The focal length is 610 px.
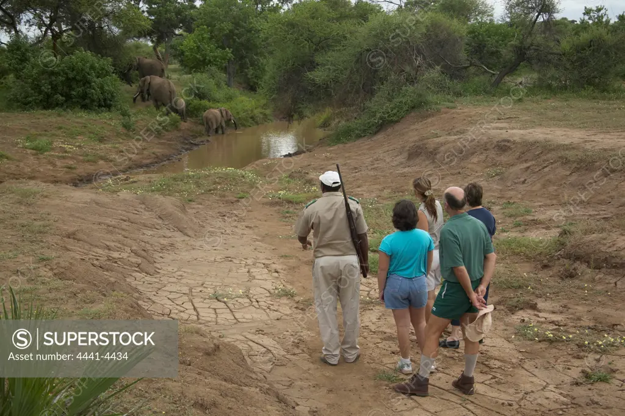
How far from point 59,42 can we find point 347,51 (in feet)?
47.1

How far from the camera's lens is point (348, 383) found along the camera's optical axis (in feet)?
17.2

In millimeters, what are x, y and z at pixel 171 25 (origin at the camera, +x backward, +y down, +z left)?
(-43938, -13145, 10178)

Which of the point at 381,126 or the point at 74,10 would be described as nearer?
the point at 381,126

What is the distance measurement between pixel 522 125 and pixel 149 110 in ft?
61.5

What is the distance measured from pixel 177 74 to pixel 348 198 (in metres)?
35.9

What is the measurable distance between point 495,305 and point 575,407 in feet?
8.01

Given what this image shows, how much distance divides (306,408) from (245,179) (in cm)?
1157

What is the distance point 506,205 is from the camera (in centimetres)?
1135

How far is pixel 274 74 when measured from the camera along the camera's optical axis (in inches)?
1009

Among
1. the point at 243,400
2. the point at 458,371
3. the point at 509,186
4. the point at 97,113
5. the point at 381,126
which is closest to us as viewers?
the point at 243,400

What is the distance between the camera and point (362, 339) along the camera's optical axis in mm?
6309

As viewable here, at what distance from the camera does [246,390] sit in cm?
451

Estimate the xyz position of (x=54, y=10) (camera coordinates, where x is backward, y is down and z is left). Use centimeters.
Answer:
(-2633, -851, 1113)

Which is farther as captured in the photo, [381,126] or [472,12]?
[472,12]

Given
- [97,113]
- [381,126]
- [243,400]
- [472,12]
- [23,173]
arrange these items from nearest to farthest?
[243,400]
[23,173]
[381,126]
[97,113]
[472,12]

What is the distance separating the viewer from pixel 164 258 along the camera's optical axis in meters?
8.88

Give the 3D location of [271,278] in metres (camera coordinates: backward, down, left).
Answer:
(-8.45, 0.97, 0.57)

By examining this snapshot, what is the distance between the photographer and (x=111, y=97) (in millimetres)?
26531

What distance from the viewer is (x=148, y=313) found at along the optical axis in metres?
6.24

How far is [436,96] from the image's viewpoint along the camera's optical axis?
21.2 meters

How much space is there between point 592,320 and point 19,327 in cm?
560

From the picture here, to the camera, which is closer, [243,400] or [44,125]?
[243,400]
